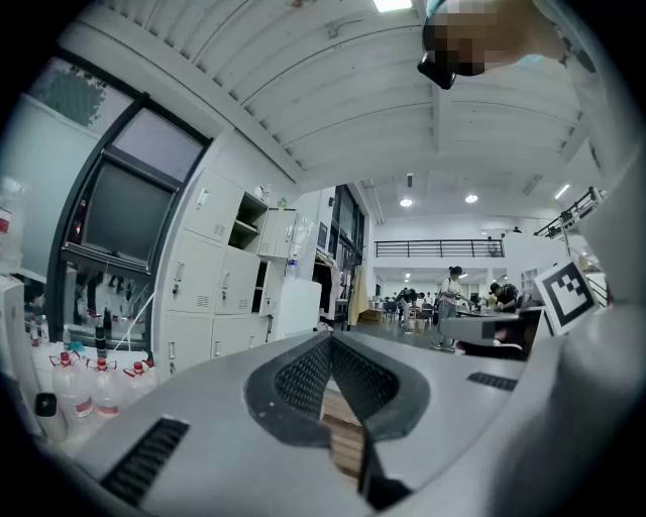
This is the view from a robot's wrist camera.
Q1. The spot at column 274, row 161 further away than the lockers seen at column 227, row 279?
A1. Yes.

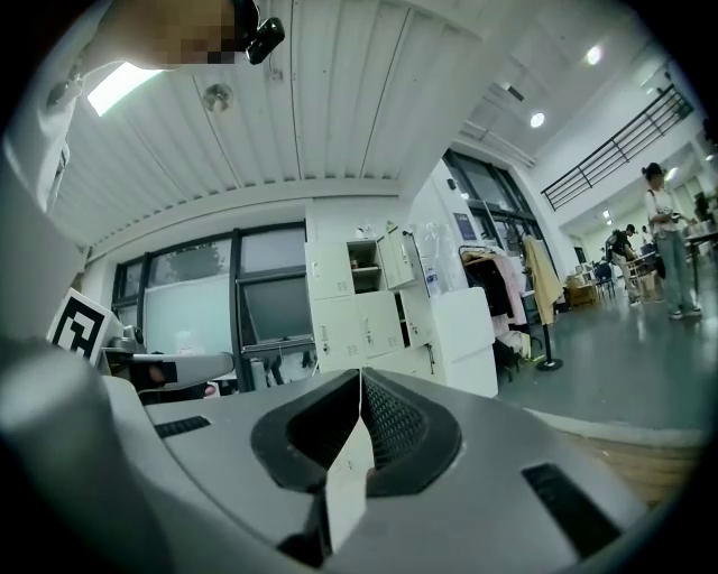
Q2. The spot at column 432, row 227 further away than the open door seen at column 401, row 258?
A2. Yes.

